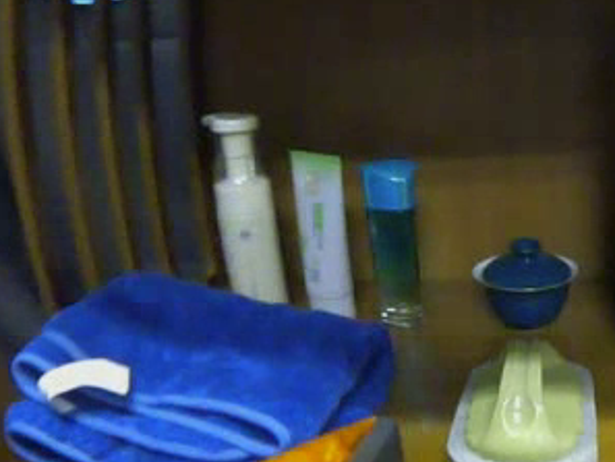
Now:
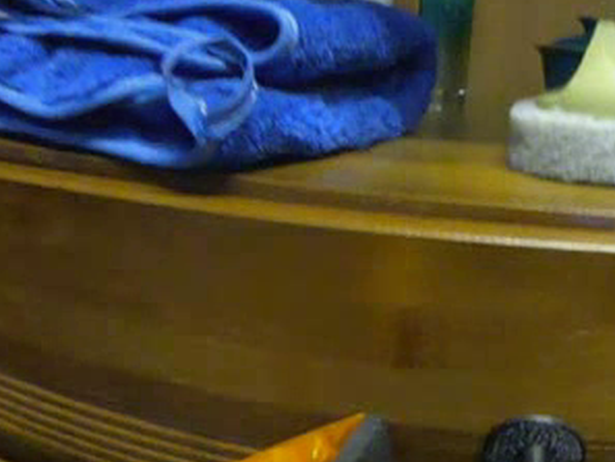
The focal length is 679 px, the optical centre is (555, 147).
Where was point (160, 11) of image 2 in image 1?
[185, 405]
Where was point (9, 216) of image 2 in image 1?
out of view
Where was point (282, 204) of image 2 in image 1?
out of view
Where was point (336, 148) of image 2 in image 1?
out of view
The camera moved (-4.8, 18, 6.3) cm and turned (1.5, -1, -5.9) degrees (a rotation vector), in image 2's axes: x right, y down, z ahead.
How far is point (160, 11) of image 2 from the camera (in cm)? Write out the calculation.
Match in image 1: (185, 405)
Lens distortion: too large to triangulate
Depth ≈ 19.7 cm
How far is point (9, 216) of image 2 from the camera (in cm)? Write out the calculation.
Match in image 1: out of view, so can't triangulate
Depth ≈ 15.7 cm
